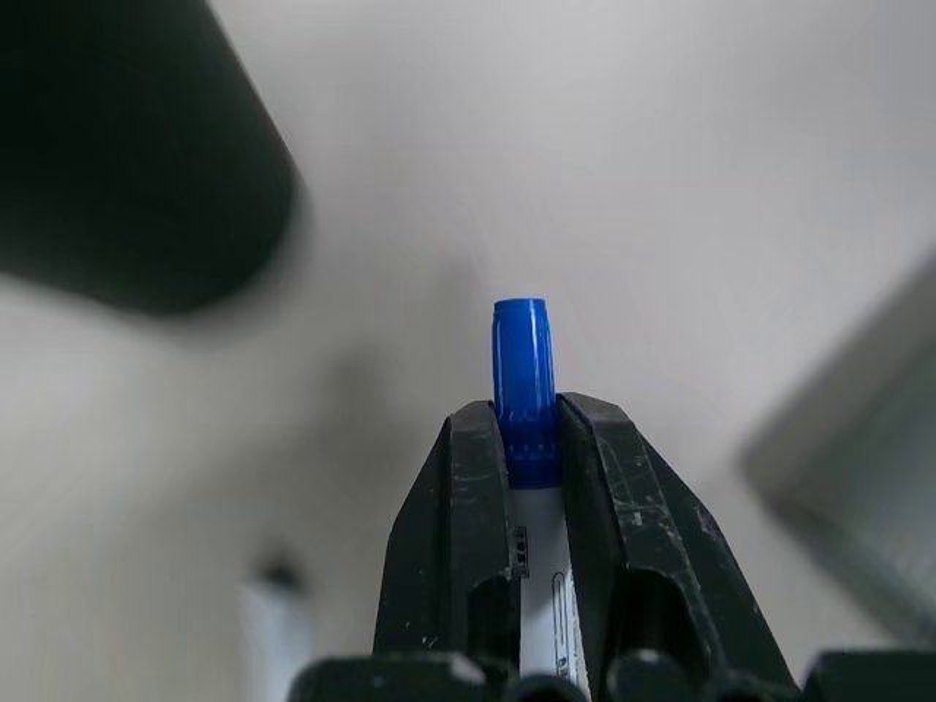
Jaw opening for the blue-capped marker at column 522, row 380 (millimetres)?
10 mm
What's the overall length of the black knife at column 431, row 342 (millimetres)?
not in view
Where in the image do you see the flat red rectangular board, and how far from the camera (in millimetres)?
not in this picture
